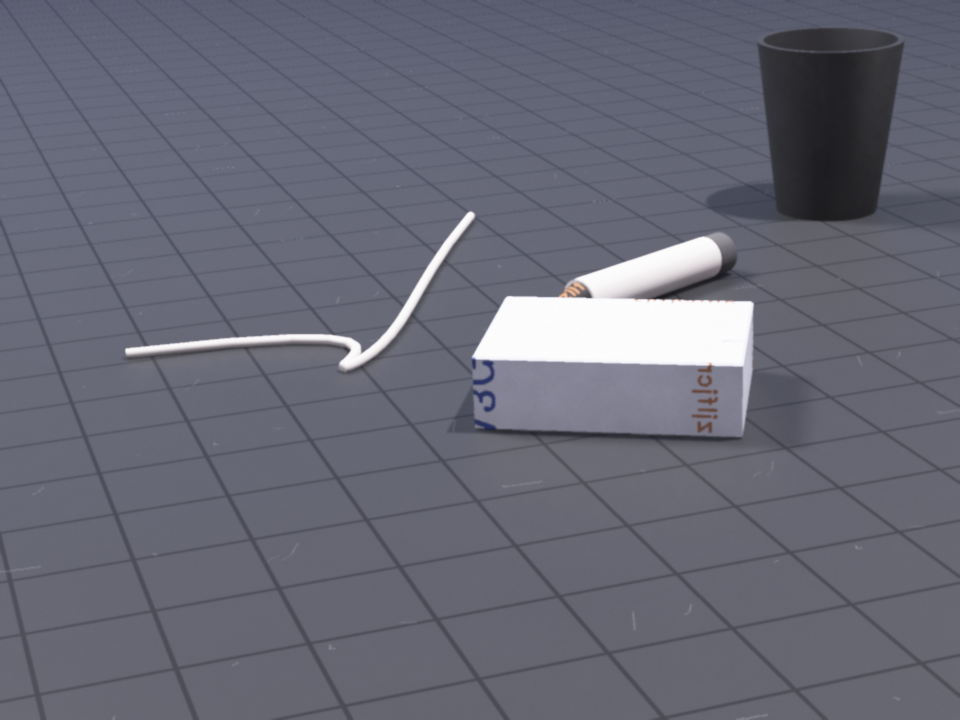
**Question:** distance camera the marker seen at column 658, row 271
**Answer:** ~81.2 cm

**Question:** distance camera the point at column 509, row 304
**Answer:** ~72.9 cm

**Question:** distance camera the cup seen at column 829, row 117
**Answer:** ~90.3 cm

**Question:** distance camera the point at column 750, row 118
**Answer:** ~115.2 cm

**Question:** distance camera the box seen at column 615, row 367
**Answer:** ~66.5 cm

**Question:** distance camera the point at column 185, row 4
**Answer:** ~167.4 cm

